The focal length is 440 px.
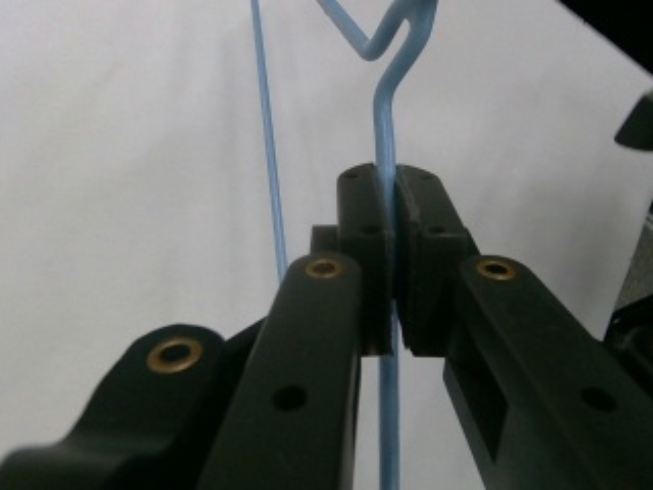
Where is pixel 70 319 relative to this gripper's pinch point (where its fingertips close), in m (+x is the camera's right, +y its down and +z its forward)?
(-0.130, 0.039, 0.105)

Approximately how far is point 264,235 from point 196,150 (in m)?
0.06

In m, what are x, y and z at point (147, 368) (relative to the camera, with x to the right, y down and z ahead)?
(-0.024, 0.017, 0.062)

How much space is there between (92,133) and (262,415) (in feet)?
0.79

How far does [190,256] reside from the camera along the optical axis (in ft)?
0.78

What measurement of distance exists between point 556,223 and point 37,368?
31.9 centimetres

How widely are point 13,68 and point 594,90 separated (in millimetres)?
426

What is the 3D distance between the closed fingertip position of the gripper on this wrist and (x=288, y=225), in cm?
15.3

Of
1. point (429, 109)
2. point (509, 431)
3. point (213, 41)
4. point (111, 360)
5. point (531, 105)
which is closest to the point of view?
point (509, 431)

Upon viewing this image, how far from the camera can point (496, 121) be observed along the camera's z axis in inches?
12.97

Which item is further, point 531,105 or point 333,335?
point 531,105

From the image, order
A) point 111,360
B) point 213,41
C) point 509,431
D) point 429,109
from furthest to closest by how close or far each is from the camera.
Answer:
point 429,109, point 213,41, point 111,360, point 509,431

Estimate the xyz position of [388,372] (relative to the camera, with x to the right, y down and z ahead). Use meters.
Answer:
(0.015, 0.030, 0.105)

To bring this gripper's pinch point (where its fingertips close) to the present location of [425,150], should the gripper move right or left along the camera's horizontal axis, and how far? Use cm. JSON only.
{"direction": "right", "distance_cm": 5.6}

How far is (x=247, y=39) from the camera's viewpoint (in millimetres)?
296

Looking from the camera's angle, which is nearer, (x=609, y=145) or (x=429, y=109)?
(x=429, y=109)

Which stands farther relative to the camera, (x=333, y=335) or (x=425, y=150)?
(x=425, y=150)

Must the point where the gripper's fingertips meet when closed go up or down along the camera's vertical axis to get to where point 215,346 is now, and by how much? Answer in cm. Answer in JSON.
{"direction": "down", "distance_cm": 1.9}

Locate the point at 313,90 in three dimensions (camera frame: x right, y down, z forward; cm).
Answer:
(-0.8, -10.2, 29.5)

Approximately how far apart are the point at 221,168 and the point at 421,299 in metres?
0.20

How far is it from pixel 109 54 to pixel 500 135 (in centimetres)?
26.6

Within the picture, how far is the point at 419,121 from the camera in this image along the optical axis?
309 mm

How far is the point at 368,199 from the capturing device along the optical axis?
10.5 centimetres

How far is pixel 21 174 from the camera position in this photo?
230 millimetres

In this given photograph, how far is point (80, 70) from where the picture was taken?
10.15 inches

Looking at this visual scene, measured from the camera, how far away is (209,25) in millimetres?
292

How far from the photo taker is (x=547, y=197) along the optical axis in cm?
31.6
